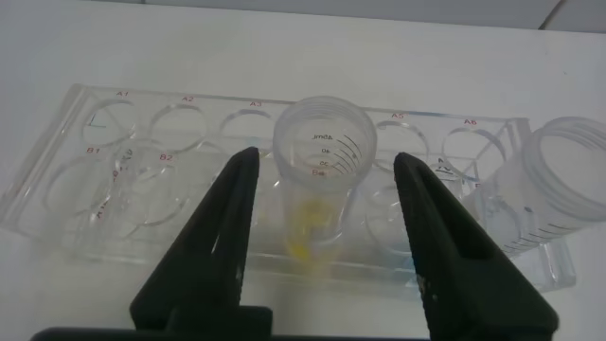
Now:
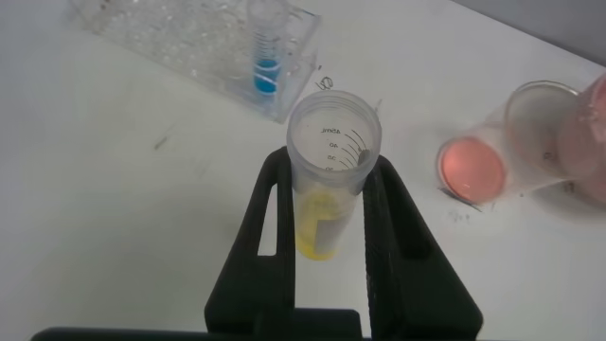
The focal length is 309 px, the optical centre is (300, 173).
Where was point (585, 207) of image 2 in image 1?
out of view
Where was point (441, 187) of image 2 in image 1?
out of view
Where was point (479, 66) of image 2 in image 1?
out of view
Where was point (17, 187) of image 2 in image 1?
out of view
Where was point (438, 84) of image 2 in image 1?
out of view
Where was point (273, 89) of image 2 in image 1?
hidden
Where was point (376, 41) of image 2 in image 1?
[510, 113]
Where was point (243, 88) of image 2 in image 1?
[386, 263]
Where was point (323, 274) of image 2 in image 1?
out of view
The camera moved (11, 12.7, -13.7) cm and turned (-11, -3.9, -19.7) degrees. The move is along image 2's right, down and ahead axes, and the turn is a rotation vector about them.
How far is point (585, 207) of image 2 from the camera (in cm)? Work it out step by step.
Match in image 1: out of view, so can't triangulate
Depth ~ 31.9 cm
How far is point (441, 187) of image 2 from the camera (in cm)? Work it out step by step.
Match in image 1: out of view, so can't triangulate
Depth ~ 31.6 cm
